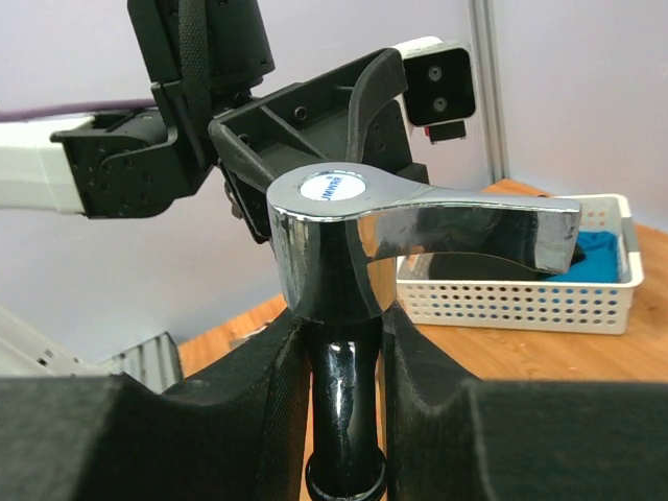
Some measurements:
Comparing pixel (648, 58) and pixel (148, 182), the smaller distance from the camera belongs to pixel (148, 182).
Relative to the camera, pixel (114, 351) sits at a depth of 76.7 centimeters.
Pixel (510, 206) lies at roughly 9.0 centimeters from the camera.
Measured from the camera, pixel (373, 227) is 9.2 centimeters away.
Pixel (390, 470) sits 9.3 centimeters from the camera.
